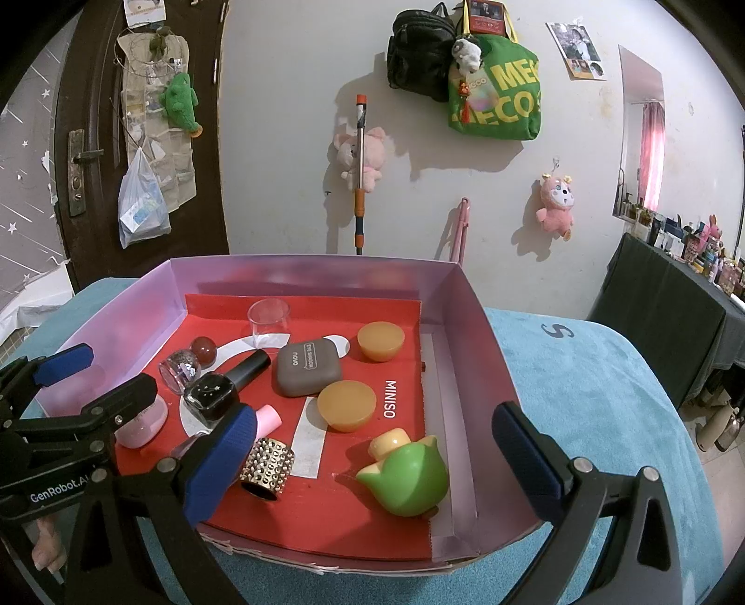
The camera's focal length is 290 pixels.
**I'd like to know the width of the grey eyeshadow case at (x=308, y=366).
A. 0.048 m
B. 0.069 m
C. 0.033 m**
A

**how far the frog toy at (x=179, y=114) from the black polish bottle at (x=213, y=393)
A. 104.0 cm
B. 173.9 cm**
A

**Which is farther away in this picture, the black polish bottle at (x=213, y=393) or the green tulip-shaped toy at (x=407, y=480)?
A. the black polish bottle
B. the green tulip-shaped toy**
A

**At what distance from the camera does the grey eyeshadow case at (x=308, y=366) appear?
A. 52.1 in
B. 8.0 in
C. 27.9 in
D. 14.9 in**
B

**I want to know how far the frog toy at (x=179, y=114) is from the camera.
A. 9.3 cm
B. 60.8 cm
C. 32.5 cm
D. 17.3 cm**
B

